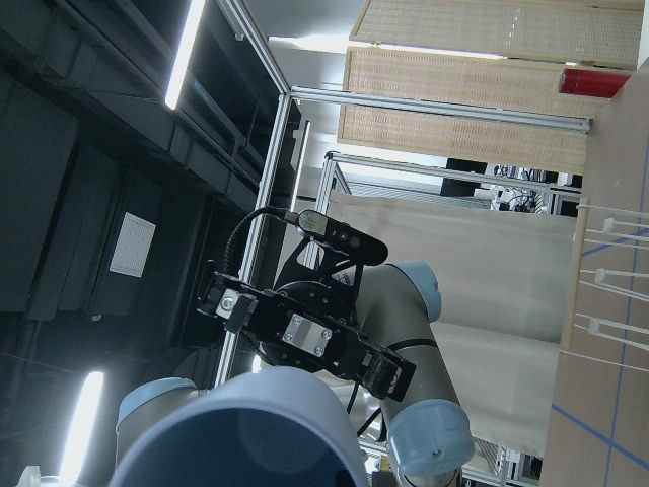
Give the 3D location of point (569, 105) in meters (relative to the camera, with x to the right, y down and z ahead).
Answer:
(0.904, -0.506, 1.726)

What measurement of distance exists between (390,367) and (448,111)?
47.24 inches

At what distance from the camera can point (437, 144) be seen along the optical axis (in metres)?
1.897

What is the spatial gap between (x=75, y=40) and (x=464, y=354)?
9.035 feet

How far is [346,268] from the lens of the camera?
1.477 feet

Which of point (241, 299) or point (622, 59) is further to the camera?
point (622, 59)

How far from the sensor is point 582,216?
0.712 m

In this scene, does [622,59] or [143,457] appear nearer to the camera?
[143,457]

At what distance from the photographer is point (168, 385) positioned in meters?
0.724

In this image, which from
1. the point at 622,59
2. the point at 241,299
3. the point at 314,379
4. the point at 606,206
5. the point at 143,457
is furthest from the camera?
the point at 622,59

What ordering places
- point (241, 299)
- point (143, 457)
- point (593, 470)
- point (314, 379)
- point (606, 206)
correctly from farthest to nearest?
1. point (606, 206)
2. point (593, 470)
3. point (241, 299)
4. point (314, 379)
5. point (143, 457)

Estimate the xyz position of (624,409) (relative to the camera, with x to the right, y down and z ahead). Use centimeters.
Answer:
(53.9, 30.2, 83.8)

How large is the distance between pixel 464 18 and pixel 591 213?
3.635 feet

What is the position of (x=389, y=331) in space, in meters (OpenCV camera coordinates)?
(0.066, 0.090, 0.472)

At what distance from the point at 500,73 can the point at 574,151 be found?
412 mm

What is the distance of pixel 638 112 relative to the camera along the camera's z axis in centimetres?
100.7

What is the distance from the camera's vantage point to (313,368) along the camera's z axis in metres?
0.392

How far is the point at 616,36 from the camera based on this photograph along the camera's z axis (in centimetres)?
178.7

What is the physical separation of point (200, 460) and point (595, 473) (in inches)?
38.84

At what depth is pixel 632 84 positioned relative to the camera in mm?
1073

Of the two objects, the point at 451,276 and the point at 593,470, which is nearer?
the point at 593,470

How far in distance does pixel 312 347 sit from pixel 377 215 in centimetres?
168.3

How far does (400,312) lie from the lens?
0.482m
